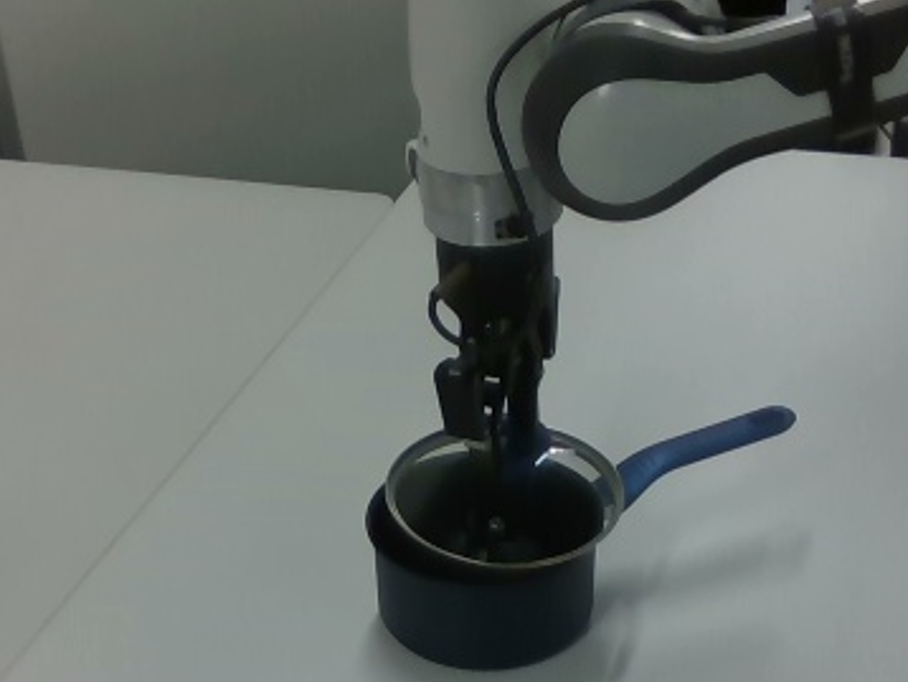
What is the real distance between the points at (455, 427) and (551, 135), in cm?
25.4
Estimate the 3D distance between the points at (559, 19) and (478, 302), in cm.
17.9
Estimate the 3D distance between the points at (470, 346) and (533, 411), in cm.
11.6
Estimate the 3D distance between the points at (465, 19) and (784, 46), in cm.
18.0
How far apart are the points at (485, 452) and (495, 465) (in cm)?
1.6
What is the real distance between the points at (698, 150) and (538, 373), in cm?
29.6
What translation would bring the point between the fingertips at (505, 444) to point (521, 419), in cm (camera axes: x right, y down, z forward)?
1.2, -1.9, 1.7
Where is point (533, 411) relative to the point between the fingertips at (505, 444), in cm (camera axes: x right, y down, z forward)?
2.0, -2.4, 0.7
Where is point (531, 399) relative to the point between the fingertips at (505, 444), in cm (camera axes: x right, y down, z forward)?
1.8, -3.2, 0.1
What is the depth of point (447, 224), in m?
0.932
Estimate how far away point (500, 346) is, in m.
0.996
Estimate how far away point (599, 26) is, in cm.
80.0
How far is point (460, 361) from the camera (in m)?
0.976
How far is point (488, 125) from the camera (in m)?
0.884
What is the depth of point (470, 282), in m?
0.957
